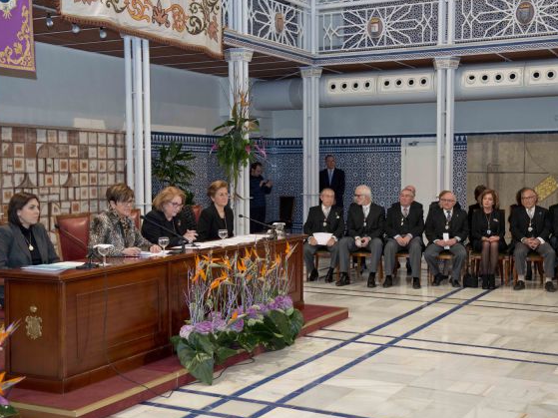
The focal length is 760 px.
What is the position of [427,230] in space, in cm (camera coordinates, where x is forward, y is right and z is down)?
(896, 176, 26)

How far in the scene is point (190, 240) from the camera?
6082 millimetres

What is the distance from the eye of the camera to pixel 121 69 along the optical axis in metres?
10.3

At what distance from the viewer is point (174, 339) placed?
4.95 m

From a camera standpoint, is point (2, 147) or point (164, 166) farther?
point (164, 166)

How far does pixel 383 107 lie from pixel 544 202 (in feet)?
9.90

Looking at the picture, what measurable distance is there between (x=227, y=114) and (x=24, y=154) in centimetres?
426

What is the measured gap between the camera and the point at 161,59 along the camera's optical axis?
10.2 m

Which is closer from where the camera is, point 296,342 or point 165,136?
point 296,342

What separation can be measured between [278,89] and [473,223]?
459cm

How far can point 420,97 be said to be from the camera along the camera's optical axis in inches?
428

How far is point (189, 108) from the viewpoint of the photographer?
11606mm

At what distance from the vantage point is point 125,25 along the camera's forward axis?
741cm

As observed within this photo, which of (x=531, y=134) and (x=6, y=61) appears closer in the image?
(x=6, y=61)

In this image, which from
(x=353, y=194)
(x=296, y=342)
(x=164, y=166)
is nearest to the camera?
(x=296, y=342)

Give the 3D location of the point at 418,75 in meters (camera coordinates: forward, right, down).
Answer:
(10.86, 2.00, -1.91)

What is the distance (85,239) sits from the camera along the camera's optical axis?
20.3 ft

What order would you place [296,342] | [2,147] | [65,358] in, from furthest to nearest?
[2,147] → [296,342] → [65,358]

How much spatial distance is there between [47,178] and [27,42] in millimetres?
2761

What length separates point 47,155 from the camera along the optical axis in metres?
8.90

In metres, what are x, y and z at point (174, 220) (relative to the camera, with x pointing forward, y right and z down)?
(6.52, -0.90, 0.10)

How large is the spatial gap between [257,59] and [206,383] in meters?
6.47

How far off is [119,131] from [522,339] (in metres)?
5.95
